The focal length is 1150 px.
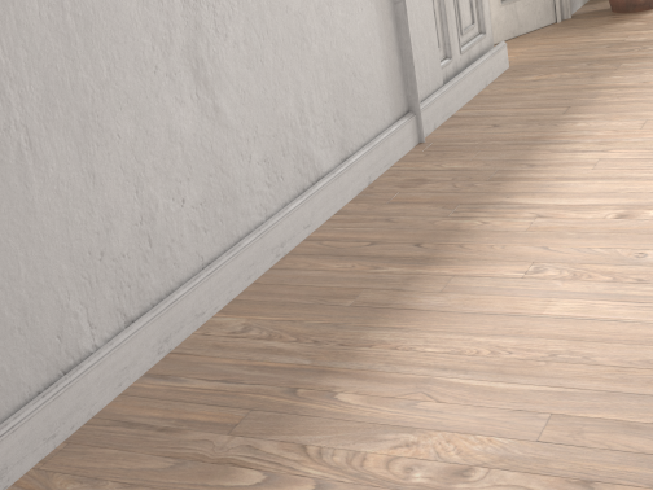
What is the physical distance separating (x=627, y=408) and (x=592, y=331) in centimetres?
40

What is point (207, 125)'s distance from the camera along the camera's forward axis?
3.42 meters

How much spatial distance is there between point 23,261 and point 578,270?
5.13 ft

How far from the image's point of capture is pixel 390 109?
460 centimetres

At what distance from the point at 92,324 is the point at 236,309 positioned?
58 cm

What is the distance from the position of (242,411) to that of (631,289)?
1112mm

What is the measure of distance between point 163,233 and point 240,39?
0.73 meters

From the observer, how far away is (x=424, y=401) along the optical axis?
108 inches

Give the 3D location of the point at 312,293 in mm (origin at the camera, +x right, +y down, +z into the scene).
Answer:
(-42, 145, 3468)

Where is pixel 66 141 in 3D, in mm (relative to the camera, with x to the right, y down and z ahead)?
(-653, -258, 2851)

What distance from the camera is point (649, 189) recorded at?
3851mm

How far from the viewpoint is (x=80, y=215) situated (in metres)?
2.91

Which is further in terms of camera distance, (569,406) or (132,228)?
(132,228)

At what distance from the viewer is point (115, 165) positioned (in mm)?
3031

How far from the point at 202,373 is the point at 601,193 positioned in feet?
5.18

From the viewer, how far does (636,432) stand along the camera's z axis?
249 cm

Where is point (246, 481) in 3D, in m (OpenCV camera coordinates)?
(-0.18, 0.52, 2.54)

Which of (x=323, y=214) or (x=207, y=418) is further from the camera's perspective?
(x=323, y=214)

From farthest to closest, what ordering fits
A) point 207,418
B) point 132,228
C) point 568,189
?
point 568,189, point 132,228, point 207,418

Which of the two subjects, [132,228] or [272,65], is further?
[272,65]

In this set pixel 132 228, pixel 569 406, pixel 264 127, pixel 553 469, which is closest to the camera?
pixel 553 469

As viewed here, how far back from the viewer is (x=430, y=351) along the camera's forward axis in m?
2.99

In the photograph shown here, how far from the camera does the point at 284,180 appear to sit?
385 cm
